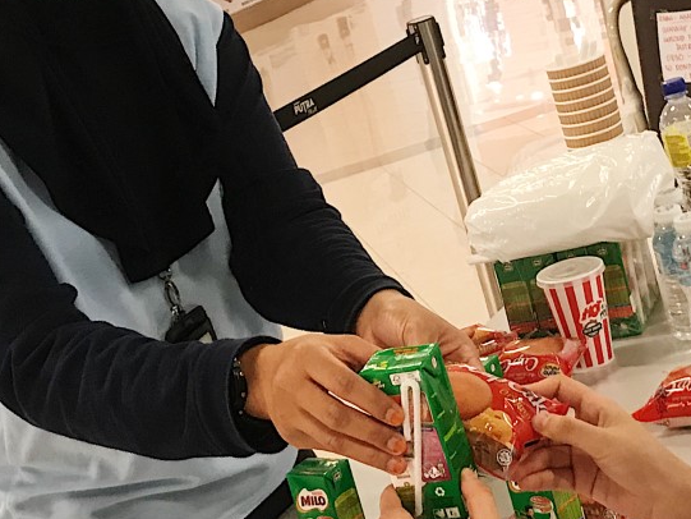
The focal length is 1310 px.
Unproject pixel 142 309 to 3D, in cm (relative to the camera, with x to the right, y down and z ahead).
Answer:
(-26, 7, 172)

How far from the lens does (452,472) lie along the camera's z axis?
132 cm

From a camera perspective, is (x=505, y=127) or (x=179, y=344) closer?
(x=179, y=344)

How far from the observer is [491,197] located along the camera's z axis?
213 cm

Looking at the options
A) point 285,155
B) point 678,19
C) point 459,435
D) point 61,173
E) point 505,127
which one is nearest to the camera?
point 459,435

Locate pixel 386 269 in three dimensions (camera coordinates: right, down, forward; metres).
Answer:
(0.17, 0.04, 5.29)

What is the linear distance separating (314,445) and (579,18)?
7.56m

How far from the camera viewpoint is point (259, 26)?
10.7 metres

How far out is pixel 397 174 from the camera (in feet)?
21.6

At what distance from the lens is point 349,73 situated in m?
3.23

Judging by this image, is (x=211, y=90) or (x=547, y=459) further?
(x=211, y=90)

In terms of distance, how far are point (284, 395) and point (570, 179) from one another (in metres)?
0.82

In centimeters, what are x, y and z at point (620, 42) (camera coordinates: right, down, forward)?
(72, -57, 341)

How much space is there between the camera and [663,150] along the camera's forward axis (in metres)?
2.20

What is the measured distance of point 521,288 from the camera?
2.06m

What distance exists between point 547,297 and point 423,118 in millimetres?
5731

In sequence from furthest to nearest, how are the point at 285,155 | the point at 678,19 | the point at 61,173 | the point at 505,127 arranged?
the point at 505,127
the point at 678,19
the point at 285,155
the point at 61,173

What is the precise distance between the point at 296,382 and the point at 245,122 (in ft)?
1.97

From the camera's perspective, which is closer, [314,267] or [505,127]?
[314,267]

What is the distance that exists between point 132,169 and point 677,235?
82 centimetres

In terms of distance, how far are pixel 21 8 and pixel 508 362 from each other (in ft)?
2.49

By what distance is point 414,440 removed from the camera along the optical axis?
4.32 ft

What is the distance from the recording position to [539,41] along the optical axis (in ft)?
27.4
